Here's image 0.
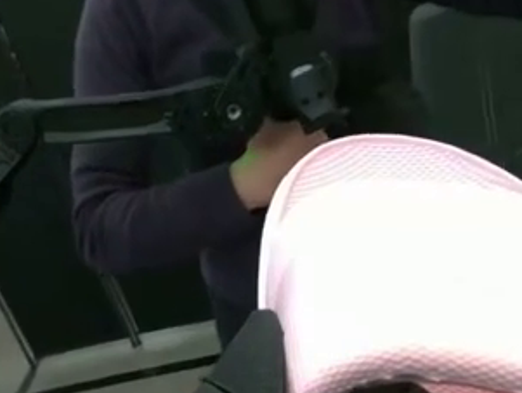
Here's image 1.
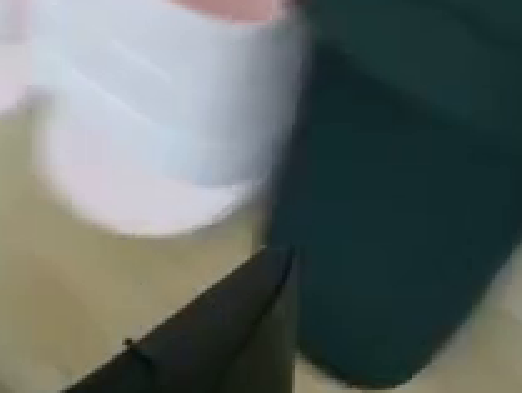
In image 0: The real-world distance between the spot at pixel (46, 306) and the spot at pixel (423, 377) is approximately 2.6 m.
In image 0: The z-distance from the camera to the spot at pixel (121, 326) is 2.5 m.
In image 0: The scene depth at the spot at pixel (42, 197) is 2.3 m.
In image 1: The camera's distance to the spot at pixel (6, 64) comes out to 0.3 m.
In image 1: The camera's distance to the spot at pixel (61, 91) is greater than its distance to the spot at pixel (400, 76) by 0.1 m.
